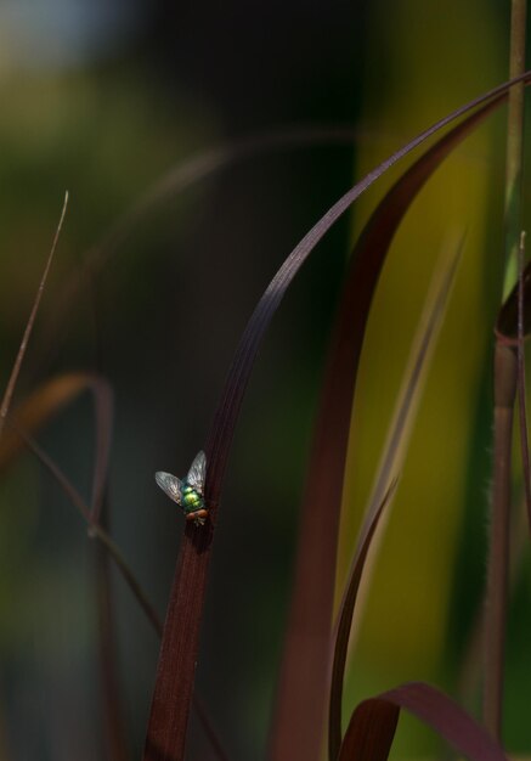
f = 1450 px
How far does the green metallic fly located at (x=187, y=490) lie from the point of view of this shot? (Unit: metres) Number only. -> 0.192
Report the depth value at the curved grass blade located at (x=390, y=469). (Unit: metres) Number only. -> 0.228
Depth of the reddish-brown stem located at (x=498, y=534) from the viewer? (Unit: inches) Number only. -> 7.7
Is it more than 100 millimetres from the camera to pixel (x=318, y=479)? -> Yes
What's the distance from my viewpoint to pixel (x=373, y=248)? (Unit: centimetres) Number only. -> 19.5
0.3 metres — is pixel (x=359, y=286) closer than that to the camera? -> Yes
